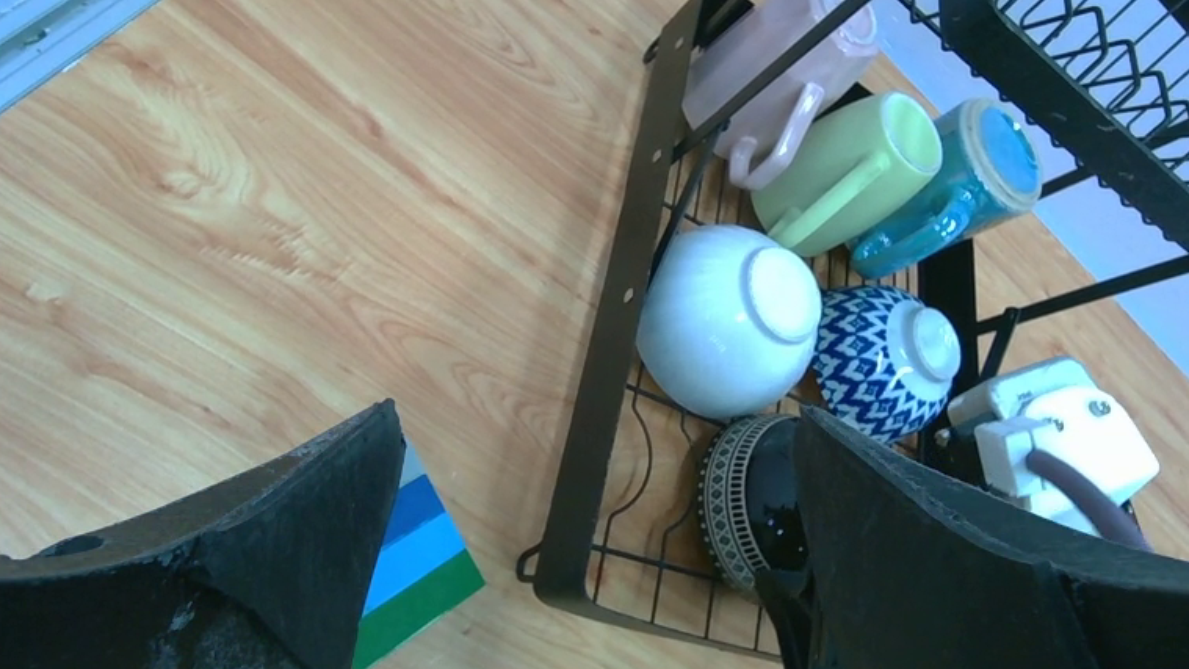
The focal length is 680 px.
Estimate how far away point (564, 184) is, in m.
0.427
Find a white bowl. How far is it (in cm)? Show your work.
Location: (730, 310)
Opposite edges: (699, 414), (759, 233)
Size in pixels = sqrt((759 - 699)^2 + (414 - 233)^2) = 191 px
Physical size ≈ 10.8 cm
Distance = focal length * physical size / size in pixels = 680 * 10.8 / 191 = 38.5 cm
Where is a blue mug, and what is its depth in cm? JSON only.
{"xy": [979, 193], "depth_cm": 42.4}
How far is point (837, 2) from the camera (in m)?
0.389
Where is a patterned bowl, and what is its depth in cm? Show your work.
Location: (744, 491)
Opposite edges: (744, 417), (756, 572)
Size in pixels = sqrt((756 - 744)^2 + (572 - 417)^2) = 155 px
Physical size ≈ 8.5 cm
Distance = focal length * physical size / size in pixels = 680 * 8.5 / 155 = 37.3 cm
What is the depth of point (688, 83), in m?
0.445
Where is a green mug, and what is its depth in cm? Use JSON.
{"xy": [865, 163], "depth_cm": 39.7}
